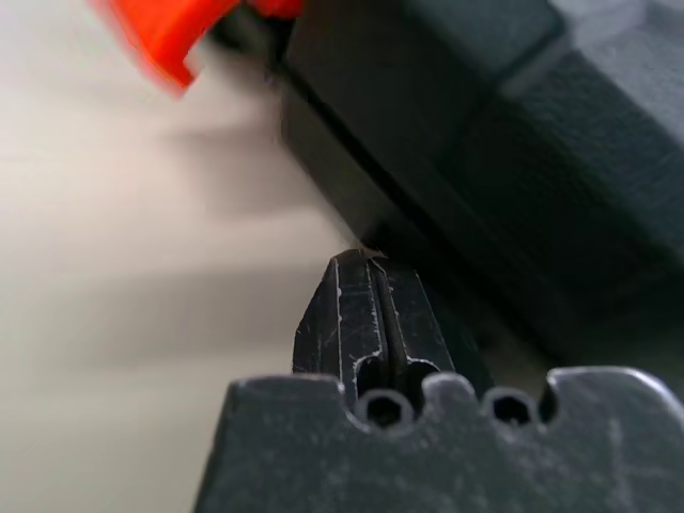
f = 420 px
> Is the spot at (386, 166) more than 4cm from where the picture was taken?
yes
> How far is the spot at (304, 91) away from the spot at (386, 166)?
approx 2.7cm
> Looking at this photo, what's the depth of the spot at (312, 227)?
It's about 10.4cm away.
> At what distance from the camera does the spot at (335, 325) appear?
6.4cm.
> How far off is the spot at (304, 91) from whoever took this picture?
It's 8.8cm away.
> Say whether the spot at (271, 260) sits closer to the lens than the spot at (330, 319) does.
no
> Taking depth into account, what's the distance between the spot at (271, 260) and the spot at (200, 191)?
Around 2.5cm, point to point.
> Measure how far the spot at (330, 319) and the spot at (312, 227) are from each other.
Just about 4.1cm.
